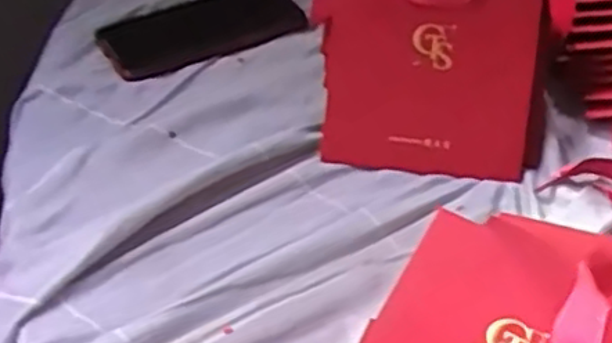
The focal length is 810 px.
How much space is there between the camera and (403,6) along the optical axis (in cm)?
56.3

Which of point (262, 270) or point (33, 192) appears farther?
point (33, 192)

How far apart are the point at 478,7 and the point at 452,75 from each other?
5.0 centimetres

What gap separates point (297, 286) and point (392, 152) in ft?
0.42

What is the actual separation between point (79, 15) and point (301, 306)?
0.38 m

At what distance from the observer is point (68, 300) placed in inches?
19.05

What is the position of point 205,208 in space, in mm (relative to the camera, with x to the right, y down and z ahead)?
(-64, 24, 531)

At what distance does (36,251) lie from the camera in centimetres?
50.7

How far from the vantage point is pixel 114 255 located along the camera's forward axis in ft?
1.65

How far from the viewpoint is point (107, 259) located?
0.50 meters

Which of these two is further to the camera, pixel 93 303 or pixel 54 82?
pixel 54 82

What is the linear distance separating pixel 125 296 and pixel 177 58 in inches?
9.48

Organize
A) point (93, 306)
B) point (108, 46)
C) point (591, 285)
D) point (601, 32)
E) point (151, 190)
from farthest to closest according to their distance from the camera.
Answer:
point (108, 46) → point (601, 32) → point (151, 190) → point (93, 306) → point (591, 285)

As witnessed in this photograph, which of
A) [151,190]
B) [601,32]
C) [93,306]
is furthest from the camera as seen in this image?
[601,32]

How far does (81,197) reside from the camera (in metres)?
0.55

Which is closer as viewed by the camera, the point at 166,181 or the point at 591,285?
the point at 591,285

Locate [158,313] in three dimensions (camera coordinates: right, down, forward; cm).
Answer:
(-8.4, 8.2, 47.1)

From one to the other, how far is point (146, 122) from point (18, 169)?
0.09 meters

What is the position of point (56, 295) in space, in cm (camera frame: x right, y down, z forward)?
(-14.4, 7.2, 48.2)

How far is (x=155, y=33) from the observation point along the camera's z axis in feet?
2.21

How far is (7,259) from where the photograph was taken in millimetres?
507

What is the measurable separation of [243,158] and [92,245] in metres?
0.12

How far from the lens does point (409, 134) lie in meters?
0.56
